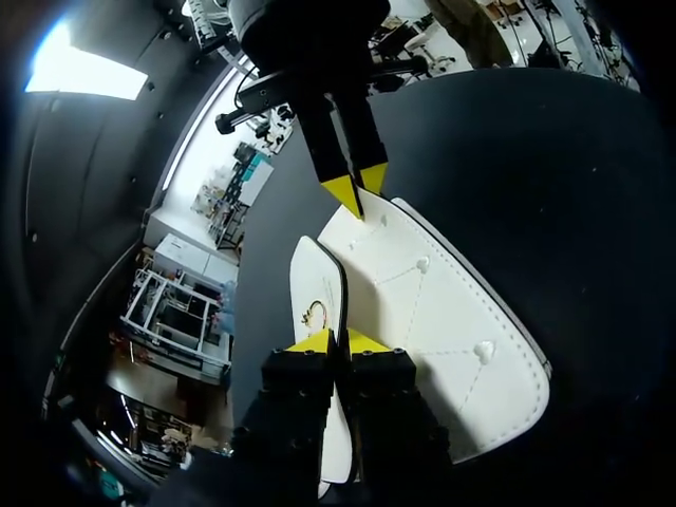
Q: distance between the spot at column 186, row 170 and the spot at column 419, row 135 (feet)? 19.9
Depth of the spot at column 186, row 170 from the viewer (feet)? 14.6
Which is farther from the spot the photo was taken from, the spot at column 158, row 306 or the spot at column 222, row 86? spot at column 222, row 86
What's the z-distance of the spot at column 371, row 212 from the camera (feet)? 0.5
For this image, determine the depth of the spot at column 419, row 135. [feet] 0.8
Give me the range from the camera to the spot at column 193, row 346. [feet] 8.9
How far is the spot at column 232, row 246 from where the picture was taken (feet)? 16.9
